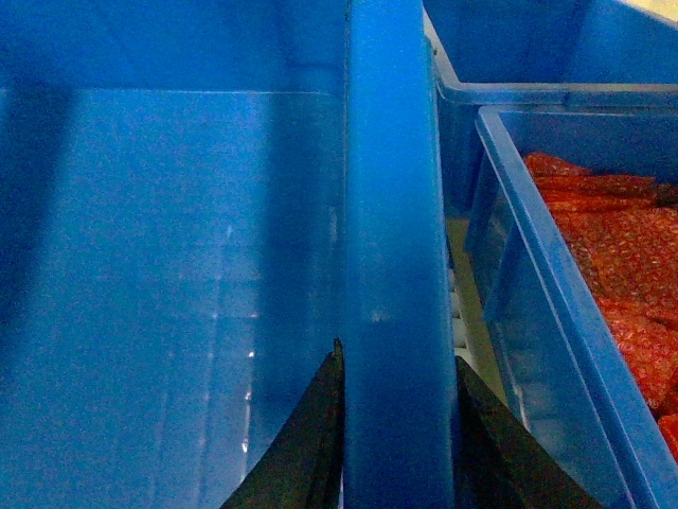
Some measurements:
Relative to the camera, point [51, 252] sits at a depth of 23.6 cm.
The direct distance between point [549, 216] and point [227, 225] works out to 20.6 cm.
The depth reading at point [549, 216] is 28.0 cm.
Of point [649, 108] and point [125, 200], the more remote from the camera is point [649, 108].
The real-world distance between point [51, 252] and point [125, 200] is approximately 4.8 cm.
